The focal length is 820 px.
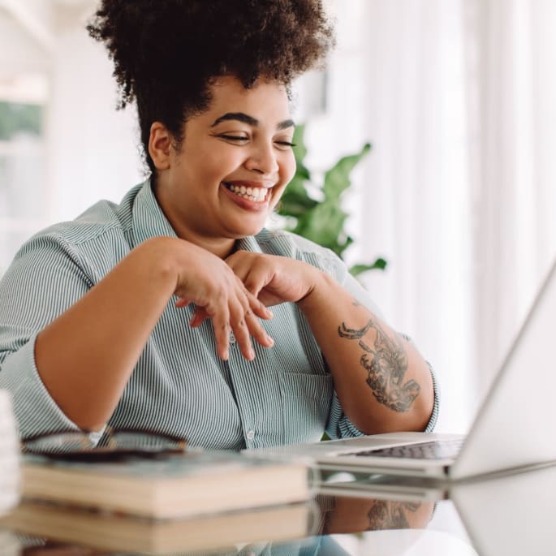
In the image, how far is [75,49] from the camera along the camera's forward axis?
5264 millimetres

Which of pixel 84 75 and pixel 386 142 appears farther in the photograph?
pixel 84 75

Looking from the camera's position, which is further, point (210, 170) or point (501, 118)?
point (501, 118)

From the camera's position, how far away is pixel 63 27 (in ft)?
17.5

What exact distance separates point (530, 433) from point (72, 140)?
15.1 feet

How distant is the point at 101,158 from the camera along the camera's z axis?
16.8 ft

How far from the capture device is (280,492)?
0.69 metres

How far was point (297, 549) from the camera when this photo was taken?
0.62 meters

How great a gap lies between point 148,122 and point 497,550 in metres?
1.12

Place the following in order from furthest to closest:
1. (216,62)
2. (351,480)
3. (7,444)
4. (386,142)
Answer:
(386,142), (216,62), (351,480), (7,444)

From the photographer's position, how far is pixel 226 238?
1546 mm

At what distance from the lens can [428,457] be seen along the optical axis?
0.94 meters

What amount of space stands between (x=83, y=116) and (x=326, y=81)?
1733mm

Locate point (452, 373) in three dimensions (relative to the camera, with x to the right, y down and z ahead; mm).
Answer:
(675, 370, 3176)

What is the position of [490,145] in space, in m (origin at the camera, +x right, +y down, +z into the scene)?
(0.78, -0.48, 3.01)

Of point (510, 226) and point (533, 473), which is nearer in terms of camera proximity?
point (533, 473)

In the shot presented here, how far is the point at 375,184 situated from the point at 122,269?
103 inches

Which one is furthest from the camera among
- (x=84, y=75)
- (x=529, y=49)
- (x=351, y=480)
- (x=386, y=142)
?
(x=84, y=75)

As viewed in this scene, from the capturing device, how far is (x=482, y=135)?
3.06 m

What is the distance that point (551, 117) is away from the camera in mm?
2785

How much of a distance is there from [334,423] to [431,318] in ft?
5.82

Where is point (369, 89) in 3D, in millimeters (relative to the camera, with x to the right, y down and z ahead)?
(404, -829, 3615)

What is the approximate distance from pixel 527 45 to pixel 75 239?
2119 mm
